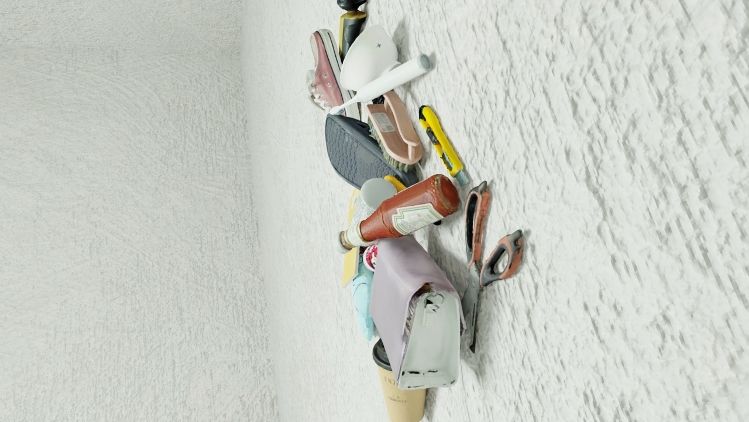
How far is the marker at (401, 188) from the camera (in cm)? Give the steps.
Edges: (388, 174), (439, 225)
Actual size across the line of sight ≈ 10.9 cm
Size in pixels = sqrt((439 - 388)^2 + (225 - 174)^2) = 72 px
Focal length ≈ 540 px
Distance = focal length * actual size / size in pixels = 540 * 10.9 / 72 = 81.8 cm
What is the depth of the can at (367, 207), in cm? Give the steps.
Edges: (384, 178), (353, 243)
Actual size across the line of sight ≈ 11.6 cm
Size in pixels = sqrt((384 - 353)^2 + (243 - 178)^2) = 72 px
Distance = focal length * actual size / size in pixels = 540 * 11.6 / 72 = 87.0 cm
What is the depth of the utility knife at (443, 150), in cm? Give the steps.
Edges: (420, 106), (465, 185)
Actual size across the line of sight ≈ 12.7 cm
Size in pixels = sqrt((465 - 420)^2 + (185 - 106)^2) = 91 px
Distance = focal length * actual size / size in pixels = 540 * 12.7 / 91 = 75.4 cm
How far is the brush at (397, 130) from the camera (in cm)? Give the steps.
Edges: (377, 97), (411, 168)
Actual size across the line of sight ≈ 12.2 cm
Size in pixels = sqrt((411 - 377)^2 + (168 - 97)^2) = 79 px
Distance = focal length * actual size / size in pixels = 540 * 12.2 / 79 = 83.4 cm
